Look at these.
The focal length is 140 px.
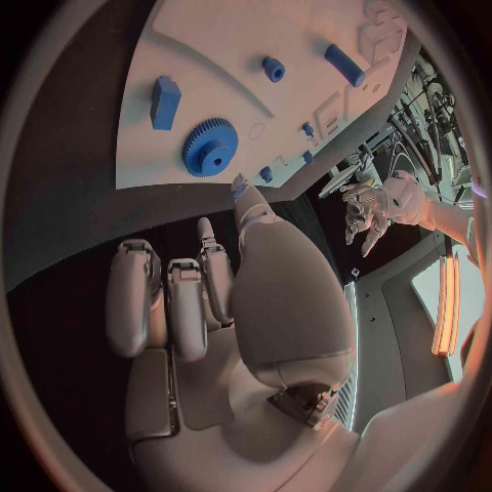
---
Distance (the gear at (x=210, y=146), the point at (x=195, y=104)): 34 millimeters
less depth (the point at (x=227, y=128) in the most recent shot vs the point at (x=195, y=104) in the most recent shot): the point at (x=195, y=104) in the most recent shot
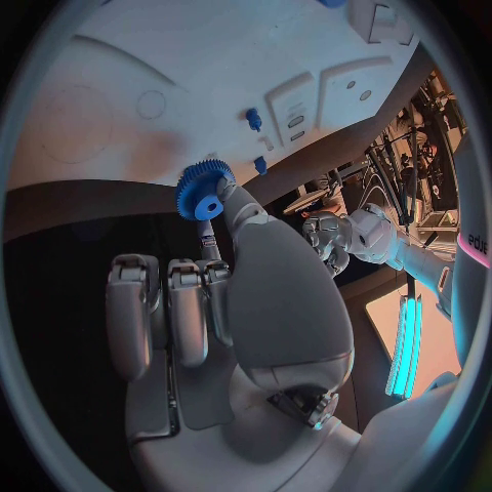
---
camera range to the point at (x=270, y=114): 132 millimeters
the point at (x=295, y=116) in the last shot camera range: 136 millimeters
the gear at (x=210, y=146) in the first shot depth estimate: 112 millimeters
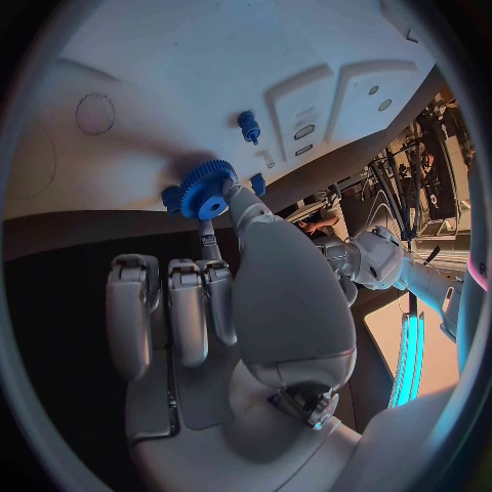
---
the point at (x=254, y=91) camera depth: 70 millimeters
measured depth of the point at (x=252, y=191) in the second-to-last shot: 395 millimeters
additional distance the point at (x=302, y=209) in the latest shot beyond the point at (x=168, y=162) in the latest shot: 1380 millimeters
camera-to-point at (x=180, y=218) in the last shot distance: 235 millimeters
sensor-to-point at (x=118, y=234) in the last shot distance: 164 millimeters
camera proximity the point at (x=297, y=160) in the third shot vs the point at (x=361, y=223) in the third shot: the point at (x=297, y=160) in the third shot
